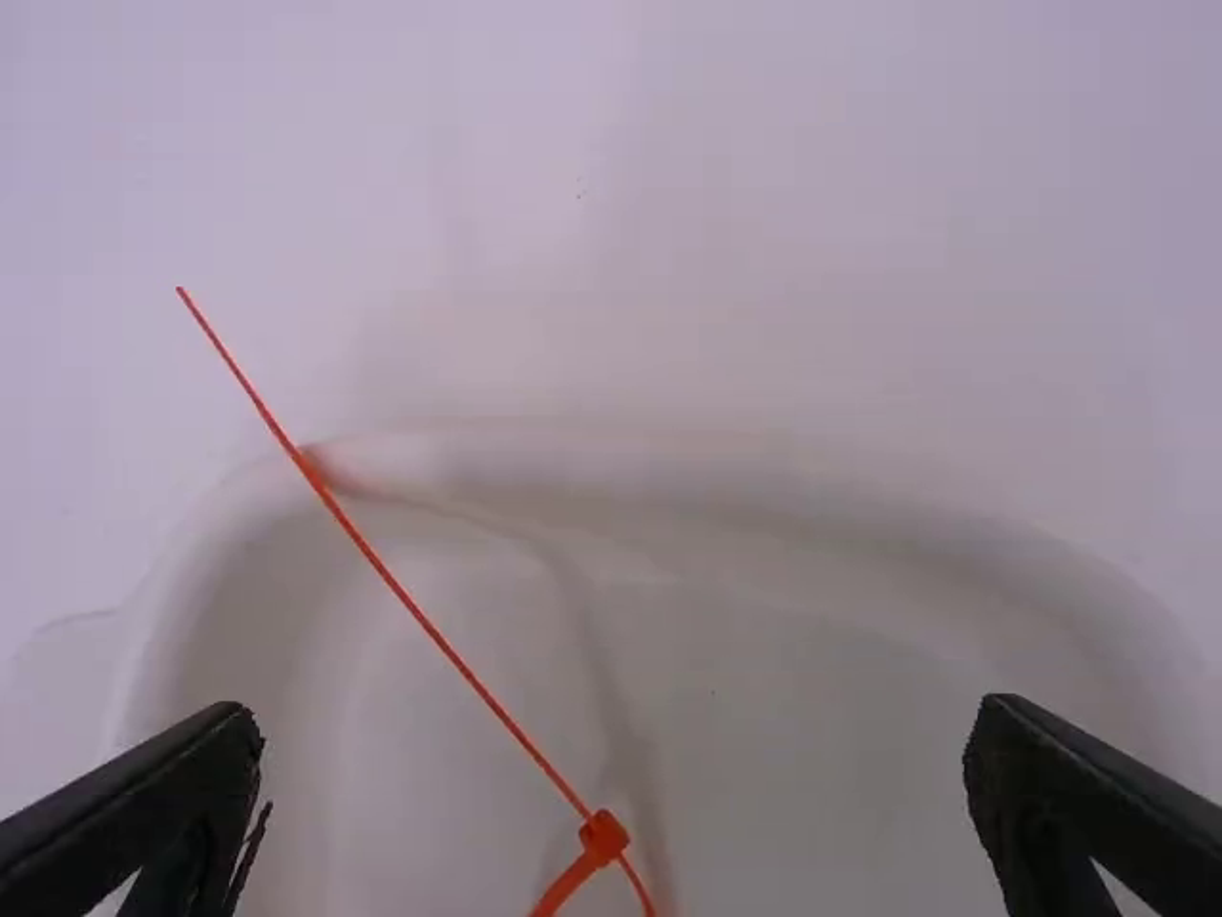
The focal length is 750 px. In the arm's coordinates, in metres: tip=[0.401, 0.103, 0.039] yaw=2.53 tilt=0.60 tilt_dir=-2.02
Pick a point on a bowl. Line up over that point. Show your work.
Bowl: at (860, 574)
Where the gripper would land: (657, 671)
Gap right in the picture ≈ 0.042 m
Gap up in the picture ≈ 0.021 m
Picture right, in the arm's axes = (cos(yaw), sin(yaw)) = (cos(2.53), sin(2.53)) = (-0.819, 0.574)
Picture up, in the arm's axes = (-sin(yaw), cos(yaw)) = (-0.574, -0.819)
Move = gap right · picture right + gap up · picture up = 0.042 · (-0.819, 0.574) + 0.021 · (-0.574, -0.819) = (-0.046, 0.007) m
New position = tip + move = (0.401, 0.103) + (-0.046, 0.007) = (0.355, 0.110) m
Length of the move = √((-0.046)² + 0.007²) = 0.047 m
Lined up already (within 0.02 m)? 0.047 ≥ 0.02, so no
